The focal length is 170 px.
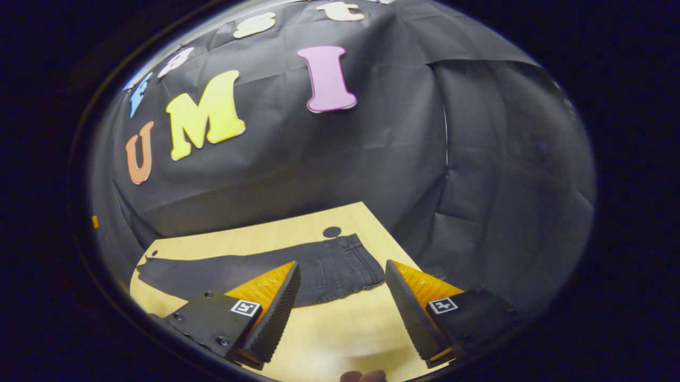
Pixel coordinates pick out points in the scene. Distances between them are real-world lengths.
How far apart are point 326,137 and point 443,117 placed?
1.581 feet

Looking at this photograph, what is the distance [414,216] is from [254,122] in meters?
0.752

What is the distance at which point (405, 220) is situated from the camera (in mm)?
684

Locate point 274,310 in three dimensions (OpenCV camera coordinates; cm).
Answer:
(-3.7, 7.2, 6.9)

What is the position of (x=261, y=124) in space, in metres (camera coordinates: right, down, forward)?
(-0.250, -0.255, 0.446)

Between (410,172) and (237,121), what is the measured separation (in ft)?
2.134

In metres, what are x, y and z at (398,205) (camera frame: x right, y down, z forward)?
(0.229, 0.040, 0.646)

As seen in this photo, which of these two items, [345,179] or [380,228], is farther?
[345,179]

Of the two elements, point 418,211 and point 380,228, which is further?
point 418,211

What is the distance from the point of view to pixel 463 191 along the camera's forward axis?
588 millimetres

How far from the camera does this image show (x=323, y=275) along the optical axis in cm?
30.0

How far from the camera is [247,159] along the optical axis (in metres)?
0.480

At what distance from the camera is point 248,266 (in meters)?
0.339

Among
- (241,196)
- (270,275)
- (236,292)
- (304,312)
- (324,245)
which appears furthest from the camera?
(241,196)

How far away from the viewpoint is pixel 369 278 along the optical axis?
0.274m

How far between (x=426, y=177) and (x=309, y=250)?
53.1 cm

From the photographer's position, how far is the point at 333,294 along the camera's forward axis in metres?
0.253

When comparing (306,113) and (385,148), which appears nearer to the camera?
(306,113)

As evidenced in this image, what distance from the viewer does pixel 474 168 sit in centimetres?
51.0

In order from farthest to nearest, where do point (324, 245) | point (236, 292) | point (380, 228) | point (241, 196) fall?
point (241, 196), point (380, 228), point (324, 245), point (236, 292)

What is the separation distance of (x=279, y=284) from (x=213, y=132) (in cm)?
59.5

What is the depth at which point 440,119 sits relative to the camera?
52.9 centimetres

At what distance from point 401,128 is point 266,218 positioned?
62.8 cm
